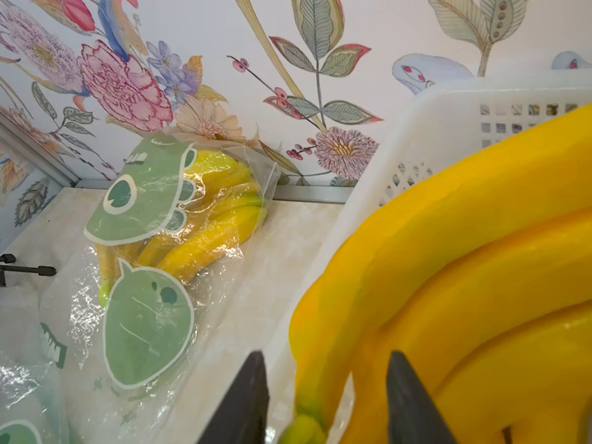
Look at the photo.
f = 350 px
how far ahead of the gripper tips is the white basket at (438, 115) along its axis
about 19.2 centimeters
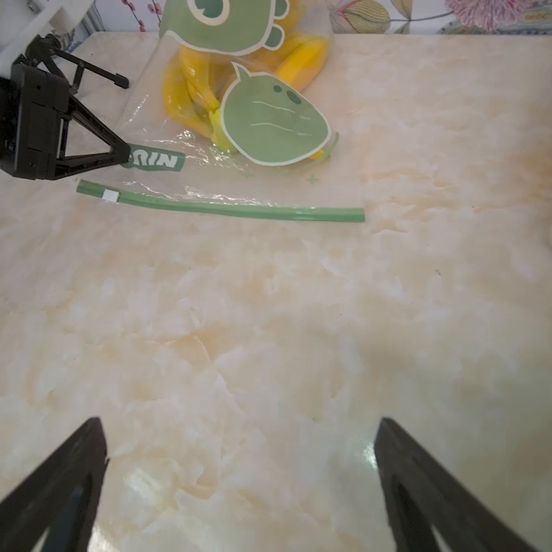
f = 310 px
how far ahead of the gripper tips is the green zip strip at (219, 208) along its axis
about 25.0 centimeters
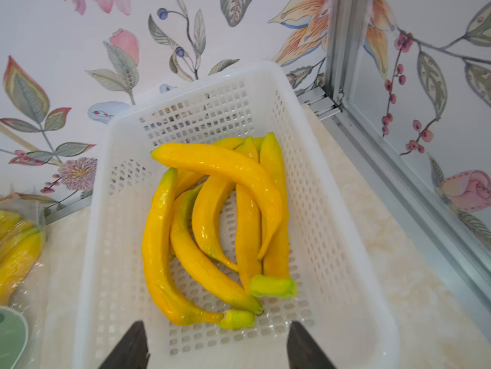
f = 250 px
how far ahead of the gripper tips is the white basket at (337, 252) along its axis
about 11.9 centimeters
